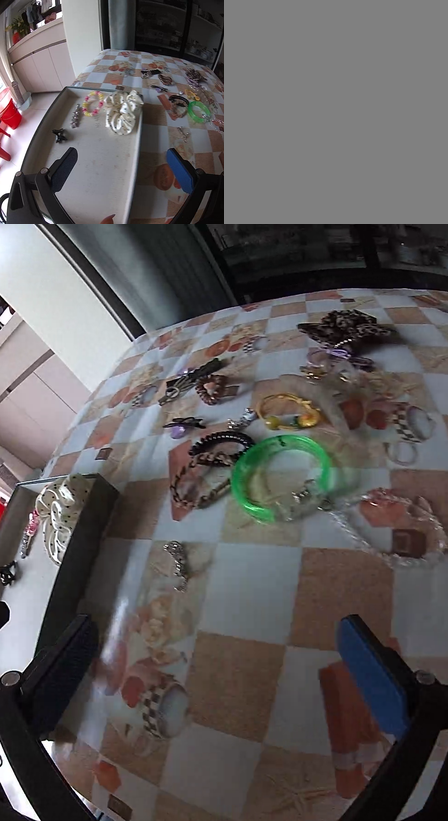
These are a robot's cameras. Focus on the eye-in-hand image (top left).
Looking at this photo, what's the depth of the silver sparkly hair clip at (75, 117)? Use inches.
Approx. 9.4 inches

Tell me the distance from the viewpoint to the spot at (82, 182). Use inches.
Approx. 6.0 inches

Using depth, how far is the spot at (130, 145) from the silver sparkly hair clip at (75, 117)? Use inches.
Approx. 5.4 inches

Which is nearer to the camera, would you say: the spot at (104, 202) or the spot at (138, 108)?
The spot at (104, 202)

Any idea how far the spot at (165, 148) is from the spot at (82, 182)? Use inches.
Approx. 6.9 inches

